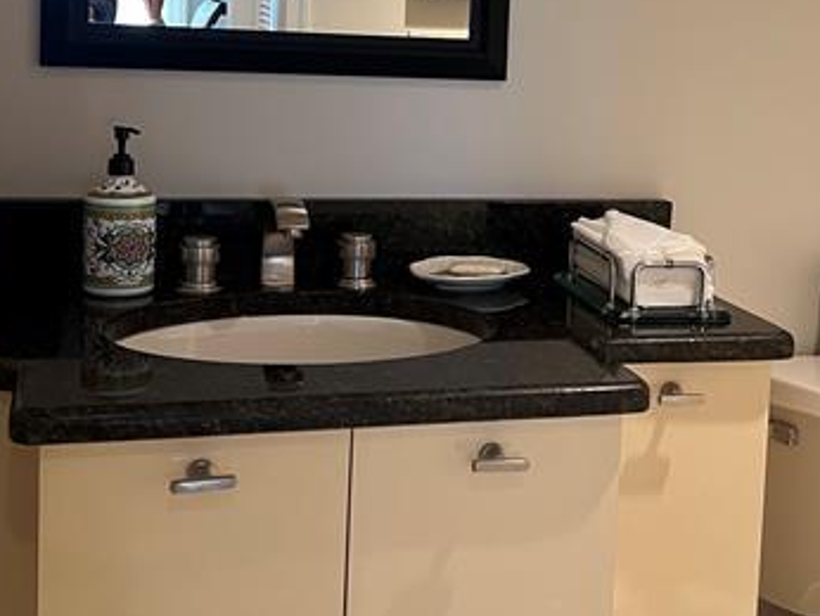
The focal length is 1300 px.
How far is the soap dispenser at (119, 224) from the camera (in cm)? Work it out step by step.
Opposite edges: (119, 125), (119, 301)
Real size: about 21.5 cm
Size in pixels = 301 - 125 = 176 px
Distance = focal length * real size / size in pixels = 1300 * 21.5 / 176 = 158.8 cm
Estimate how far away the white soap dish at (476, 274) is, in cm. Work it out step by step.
Opposite edges: (410, 274), (529, 274)
Real size: about 16.0 cm
Size in pixels = 529 - 410 = 119 px
Distance = focal length * real size / size in pixels = 1300 * 16.0 / 119 = 174.8 cm
